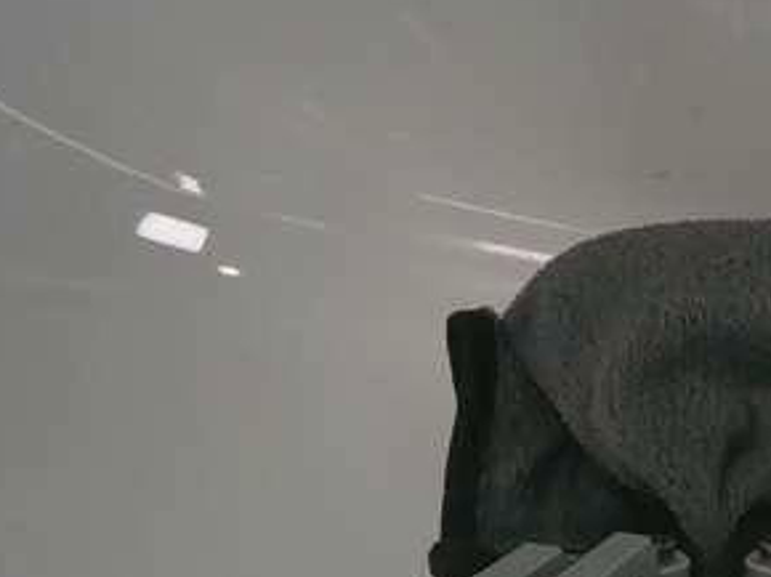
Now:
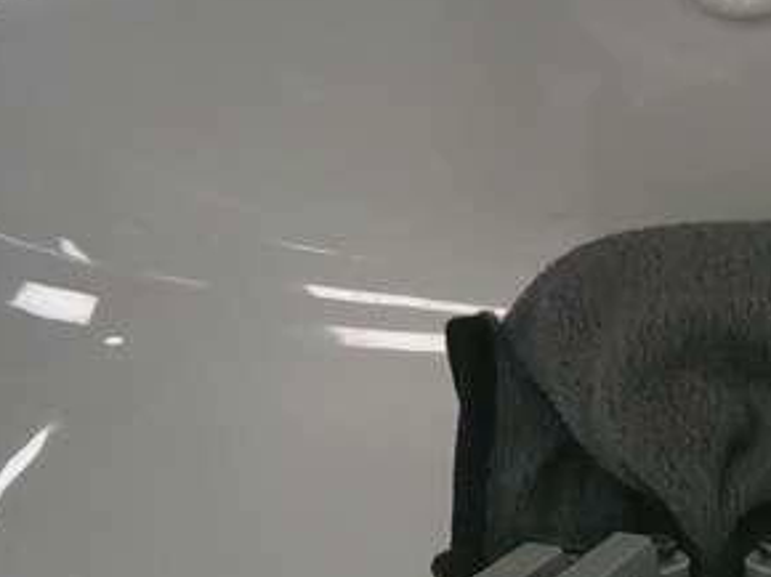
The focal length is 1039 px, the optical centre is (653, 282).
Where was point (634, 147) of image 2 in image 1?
[749, 105]
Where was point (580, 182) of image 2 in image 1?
[691, 138]
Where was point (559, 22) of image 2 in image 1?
out of view
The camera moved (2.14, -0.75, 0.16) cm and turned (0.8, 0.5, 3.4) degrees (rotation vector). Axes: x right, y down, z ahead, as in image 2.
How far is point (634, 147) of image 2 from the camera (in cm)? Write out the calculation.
Same point in image 1: (749, 105)
Lens distortion: small
Corrected for the turn = (749, 105) rotated by (-0.8, -0.5, -3.4) degrees = (729, 115)
Shift in x = 729 − 634 = 95 px
Pixels from centre = 729 − 653 = 76 px
Depth = (focal length × move right − pixels from centre × move ahead) ÷ shift = (1039 × 2.14 − 76 × 0.16) ÷ 95 = (2223.46 − 12.16) ÷ 95 = 2211.3 ÷ 95 = 23.3 cm
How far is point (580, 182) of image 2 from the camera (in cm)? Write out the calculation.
Same point in image 1: (691, 138)
Lens distortion: small
Corrected for the turn = (691, 138) rotated by (-0.8, -0.5, -3.4) degrees = (674, 151)
Shift in x = 674 − 580 = 94 px
Pixels from centre = 674 − 653 = 21 px
Depth = (focal length × move right − pixels from centre × move ahead) ÷ shift = (1039 × 2.14 − 21 × 0.16) ÷ 94 = (2223.46 − 3.36) ÷ 94 = 2220.1 ÷ 94 = 23.6 cm
